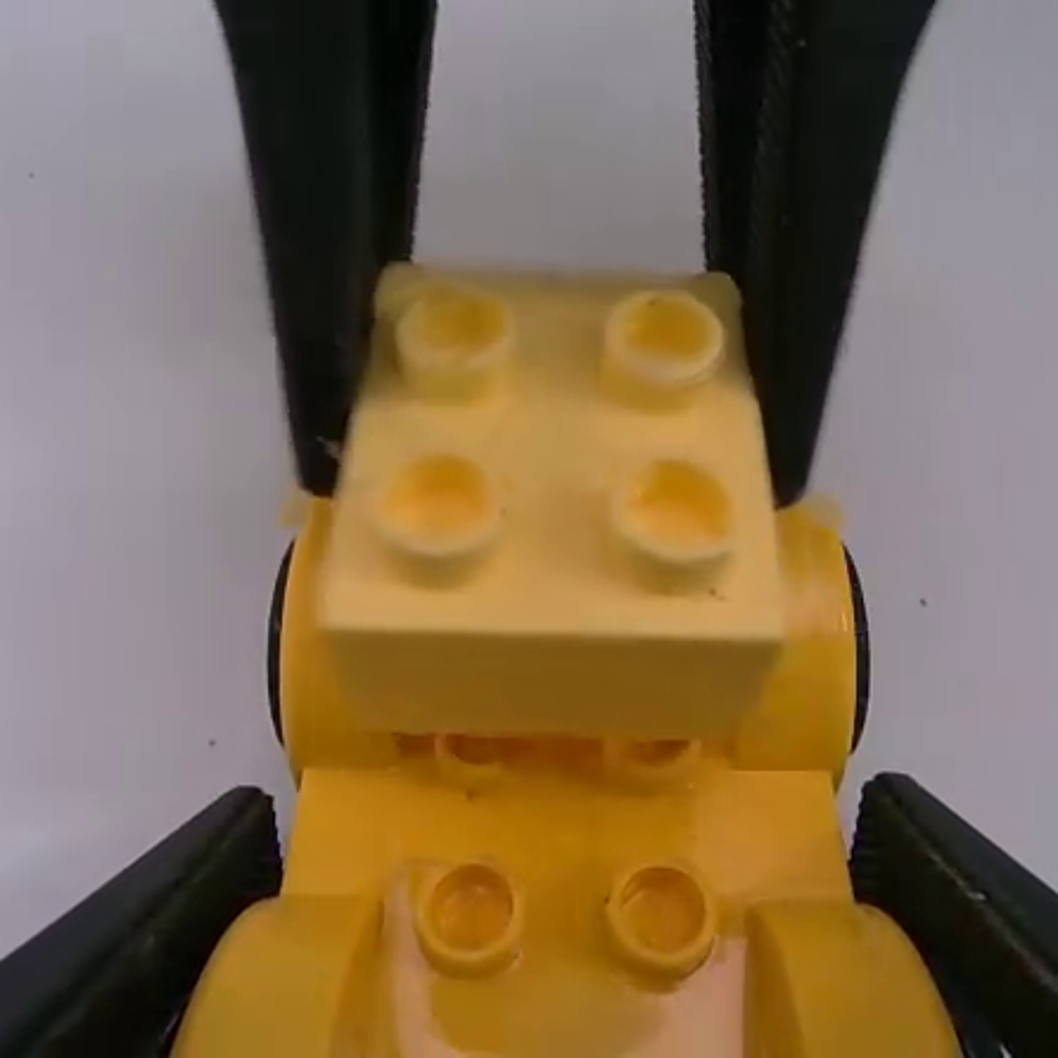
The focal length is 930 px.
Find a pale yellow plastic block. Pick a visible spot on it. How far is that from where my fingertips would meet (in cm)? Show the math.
Where the fingertips would meet: pixel (566, 833), depth ≈ 9.5 cm
Pale yellow plastic block: pixel (553, 553), depth ≈ 7.1 cm
Ahead = object depth − fingertip depth = 7.1 − 9.5 = -2.4 cm
Right of the fingertips ≈ -0.1 cm
Down from the fingertips ≈ -3.0 cm
Total distance = √(ahead² + right² + down²) = √((-2.4)² + (-0.1)² + (-3.0)²) = 3.8 cm
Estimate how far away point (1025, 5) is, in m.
0.25
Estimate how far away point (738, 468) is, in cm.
7.5
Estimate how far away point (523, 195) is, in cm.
18.6
